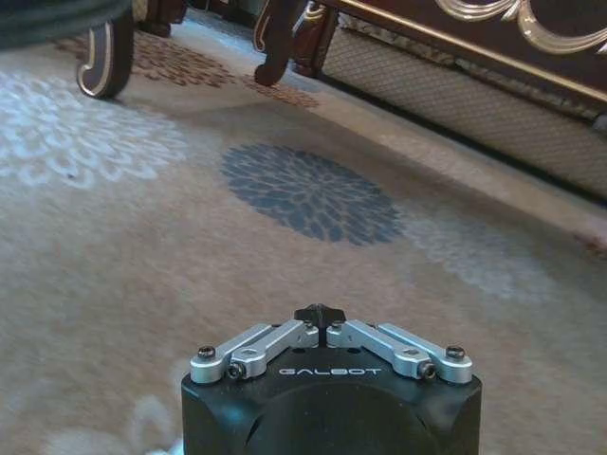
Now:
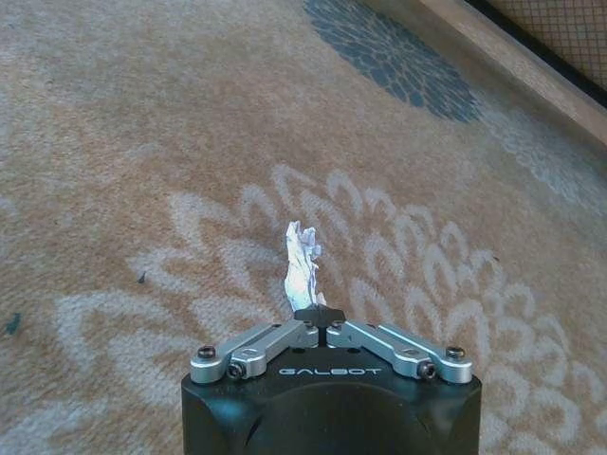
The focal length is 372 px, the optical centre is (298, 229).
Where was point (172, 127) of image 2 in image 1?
[65, 352]
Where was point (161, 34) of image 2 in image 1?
[69, 246]
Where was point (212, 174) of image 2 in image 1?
[104, 397]
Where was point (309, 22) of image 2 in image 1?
[226, 184]
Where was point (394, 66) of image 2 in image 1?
[312, 204]
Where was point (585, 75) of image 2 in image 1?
[507, 153]
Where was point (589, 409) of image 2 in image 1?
out of view
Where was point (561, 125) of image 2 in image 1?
[490, 211]
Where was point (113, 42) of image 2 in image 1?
[15, 271]
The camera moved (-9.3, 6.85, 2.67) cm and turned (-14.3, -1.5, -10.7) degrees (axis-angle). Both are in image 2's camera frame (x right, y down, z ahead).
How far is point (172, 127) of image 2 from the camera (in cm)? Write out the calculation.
Same point in image 1: (65, 352)
Lens distortion: small
With the camera's turn undone = (65, 352) rotated by (14.3, 1.5, 10.7) degrees = (77, 213)
Parallax in x = 77 - 172 = -95 px
Pixels from centre = 77 - 298 = -221 px
Depth = (focal length · move right - pixels from centre · move ahead) / parallax = (372 · (-9.3) - (-221) · 2.67) / (-95) = (-3459.6 - (-590.07)) / (-95) = -2869.53 / (-95) = 30.2 cm
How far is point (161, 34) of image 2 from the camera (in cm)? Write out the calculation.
Same point in image 1: (69, 246)
Lens distortion: small
With the camera's turn undone = (69, 246) rotated by (14.3, 1.5, 10.7) degrees = (84, 110)
Parallax in x = 84 - 161 = -77 px
Pixels from centre = 84 - 298 = -214 px
Depth = (focal length · move right - pixels from centre · move ahead) / parallax = (372 · (-9.3) - (-214) · 2.67) / (-77) = (-3459.6 - (-571.38)) / (-77) = -2888.22 / (-77) = 37.5 cm
